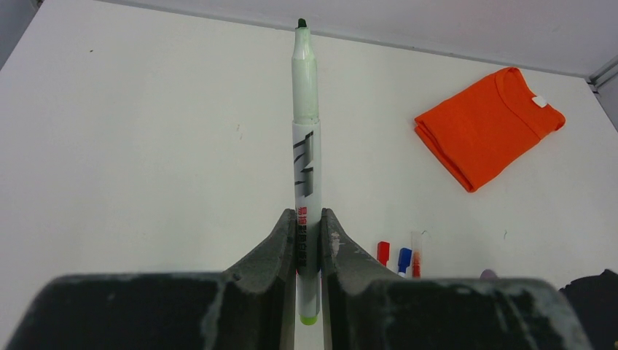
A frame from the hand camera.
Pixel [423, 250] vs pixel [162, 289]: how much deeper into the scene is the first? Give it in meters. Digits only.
0.396
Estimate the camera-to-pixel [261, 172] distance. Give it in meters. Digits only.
0.439
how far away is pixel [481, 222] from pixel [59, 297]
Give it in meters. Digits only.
0.524
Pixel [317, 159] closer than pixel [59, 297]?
Nope.
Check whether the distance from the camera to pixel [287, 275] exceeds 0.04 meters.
Yep.
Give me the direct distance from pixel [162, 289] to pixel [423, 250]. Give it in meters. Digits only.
0.439
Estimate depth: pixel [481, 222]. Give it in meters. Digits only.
0.473
